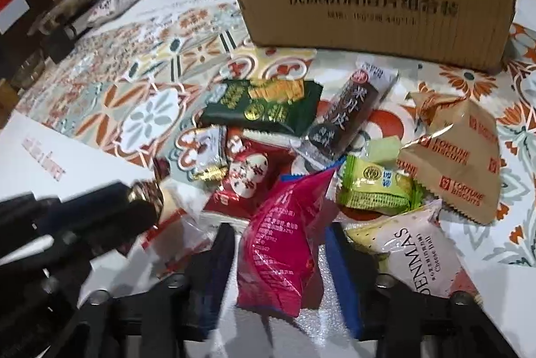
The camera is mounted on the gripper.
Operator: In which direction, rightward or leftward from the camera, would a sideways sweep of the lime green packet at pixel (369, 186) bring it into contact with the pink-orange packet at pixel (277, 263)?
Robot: leftward
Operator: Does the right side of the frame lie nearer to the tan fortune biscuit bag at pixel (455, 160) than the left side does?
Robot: yes
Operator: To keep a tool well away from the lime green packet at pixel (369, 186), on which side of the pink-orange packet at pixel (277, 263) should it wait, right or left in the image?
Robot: left
